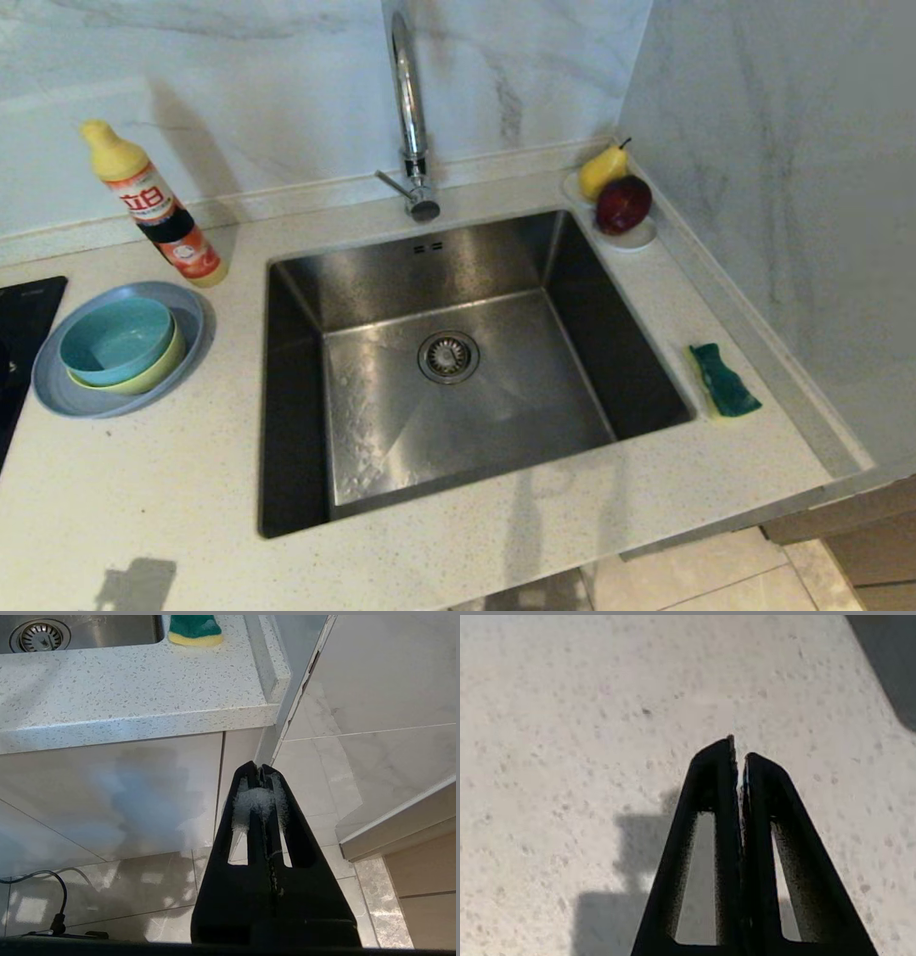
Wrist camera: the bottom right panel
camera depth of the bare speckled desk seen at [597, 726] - 0.313 m.
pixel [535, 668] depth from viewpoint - 0.330 m.
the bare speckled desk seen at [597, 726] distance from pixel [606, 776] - 0.029 m.
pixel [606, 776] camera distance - 0.302 m.
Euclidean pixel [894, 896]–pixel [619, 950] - 0.123 m.
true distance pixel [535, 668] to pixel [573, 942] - 0.149 m.
